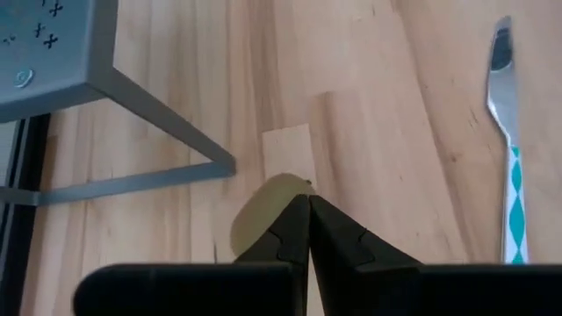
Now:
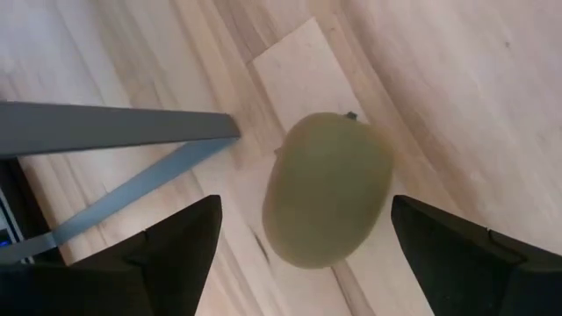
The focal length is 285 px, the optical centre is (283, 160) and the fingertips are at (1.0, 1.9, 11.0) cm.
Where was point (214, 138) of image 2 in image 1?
[218, 166]
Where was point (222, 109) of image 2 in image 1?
[230, 152]
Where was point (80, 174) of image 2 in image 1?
[97, 154]
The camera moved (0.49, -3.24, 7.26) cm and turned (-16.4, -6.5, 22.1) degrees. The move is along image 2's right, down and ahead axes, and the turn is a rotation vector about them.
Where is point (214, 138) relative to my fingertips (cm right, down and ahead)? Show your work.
Same point in image 1: (218, 166)
Lens distortion: small
Without the rotation = (218, 166) rotated by (16.4, 6.5, -22.1) degrees = (241, 104)
Disparity in y = 104 - 138 = -34 px
Pixels from centre = 104 - 160 = -56 px
Depth = (focal length * move down - pixels from centre * move ahead) / disparity = (285 * (-3.24) - (-56) * 7.26) / (-34) = (-923.4 - (-406.56)) / (-34) = -516.84 / (-34) = 15.2 cm
Right of the camera = (x - centre x) * depth / focal length = (214 - 283) * 15.2 / 285 = -3.7 cm
Down from the camera = (y - centre y) * depth / focal length = (138 - 160) * 15.2 / 285 = -1.2 cm
Offset = (right, down, depth) - fingertips = (-3.7, -1.2, 15.2) - (1.0, 1.9, 11.0) = (-4.7, -3.1, 4.2) cm
If I closed now, would that point be between the fingertips? no
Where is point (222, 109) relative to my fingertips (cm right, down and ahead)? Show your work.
Same point in image 1: (230, 152)
Lens distortion: small
Without the rotation = (230, 152) rotated by (16.4, 6.5, -22.1) degrees = (246, 86)
Disparity in x = 246 - 222 = 24 px
Pixels from centre = 246 - 283 = -37 px
Depth = (focal length * move right - pixels from centre * move ahead) / disparity = (285 * 0.49 - (-37) * 7.26) / 24 = (139.65 - (-268.62)) / 24 = 408.27 / 24 = 17.0 cm
Right of the camera = (x - centre x) * depth / focal length = (222 - 283) * 17.0 / 285 = -3.6 cm
Down from the camera = (y - centre y) * depth / focal length = (109 - 160) * 17.0 / 285 = -3.0 cm
Offset = (right, down, depth) - fingertips = (-3.6, -3.0, 17.0) - (1.0, 1.9, 11.0) = (-4.6, -4.9, 6.0) cm
If I closed now, would that point be between the fingertips? no
